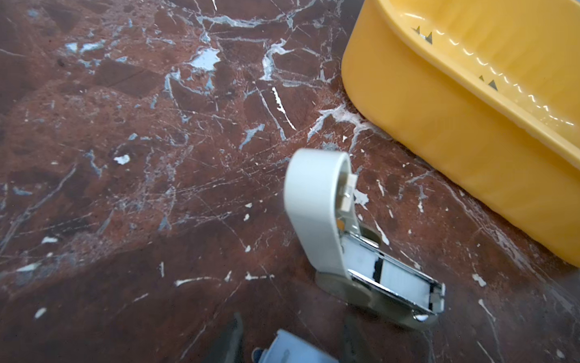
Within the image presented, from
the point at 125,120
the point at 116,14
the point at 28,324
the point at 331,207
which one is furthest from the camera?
the point at 116,14

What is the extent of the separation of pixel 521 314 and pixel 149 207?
0.210 meters

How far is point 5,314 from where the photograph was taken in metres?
0.101

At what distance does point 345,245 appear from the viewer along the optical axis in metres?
0.123

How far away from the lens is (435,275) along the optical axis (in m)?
0.153

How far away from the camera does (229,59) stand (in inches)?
6.97

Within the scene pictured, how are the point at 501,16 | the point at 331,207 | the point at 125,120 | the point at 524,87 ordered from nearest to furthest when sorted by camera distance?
the point at 331,207 → the point at 125,120 → the point at 501,16 → the point at 524,87

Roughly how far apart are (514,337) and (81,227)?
0.224 metres

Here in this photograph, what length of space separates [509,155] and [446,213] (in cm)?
4.8

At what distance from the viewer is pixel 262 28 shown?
0.197 metres

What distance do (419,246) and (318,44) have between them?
15.0 cm

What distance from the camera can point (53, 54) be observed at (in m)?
0.146

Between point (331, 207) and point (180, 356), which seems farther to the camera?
point (180, 356)

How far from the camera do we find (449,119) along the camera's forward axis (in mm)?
144

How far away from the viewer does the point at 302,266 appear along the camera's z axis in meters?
0.136

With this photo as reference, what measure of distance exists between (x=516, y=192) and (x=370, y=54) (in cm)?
11.0

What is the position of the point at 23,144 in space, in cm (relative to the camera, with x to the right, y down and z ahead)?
(-12.2, -1.6, 12.4)

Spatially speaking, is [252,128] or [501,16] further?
[501,16]

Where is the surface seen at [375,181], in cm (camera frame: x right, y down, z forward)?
(5.3, 0.0, 16.9)

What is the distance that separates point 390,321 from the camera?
0.133 metres

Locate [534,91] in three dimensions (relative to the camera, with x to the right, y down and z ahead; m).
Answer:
(0.217, -0.075, 0.241)

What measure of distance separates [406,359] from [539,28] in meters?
0.253

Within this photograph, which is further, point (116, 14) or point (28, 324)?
point (116, 14)
